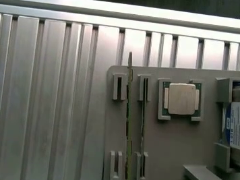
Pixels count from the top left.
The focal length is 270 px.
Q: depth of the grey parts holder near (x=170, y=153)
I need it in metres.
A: roughly 0.383 m
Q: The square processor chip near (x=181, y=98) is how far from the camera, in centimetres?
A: roughly 37.3 cm
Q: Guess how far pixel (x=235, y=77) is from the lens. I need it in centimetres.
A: roughly 39.2 cm
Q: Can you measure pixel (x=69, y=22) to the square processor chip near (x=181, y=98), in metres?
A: roughly 0.198 m
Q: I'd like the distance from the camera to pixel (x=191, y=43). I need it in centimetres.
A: roughly 40.0 cm
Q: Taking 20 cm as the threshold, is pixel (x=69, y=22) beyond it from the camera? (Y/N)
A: Y
